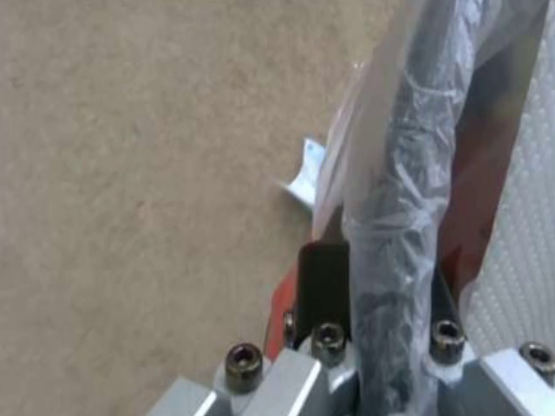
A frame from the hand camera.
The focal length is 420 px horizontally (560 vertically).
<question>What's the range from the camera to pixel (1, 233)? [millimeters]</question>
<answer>~442mm</answer>
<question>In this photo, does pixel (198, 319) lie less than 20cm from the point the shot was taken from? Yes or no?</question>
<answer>no</answer>
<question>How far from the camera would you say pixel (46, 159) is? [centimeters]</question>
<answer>~47.9cm</answer>
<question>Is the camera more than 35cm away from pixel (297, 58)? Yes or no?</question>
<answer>yes</answer>
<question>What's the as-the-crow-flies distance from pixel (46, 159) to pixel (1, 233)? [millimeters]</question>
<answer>~72mm</answer>
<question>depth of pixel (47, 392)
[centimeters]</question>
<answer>~39.8cm</answer>
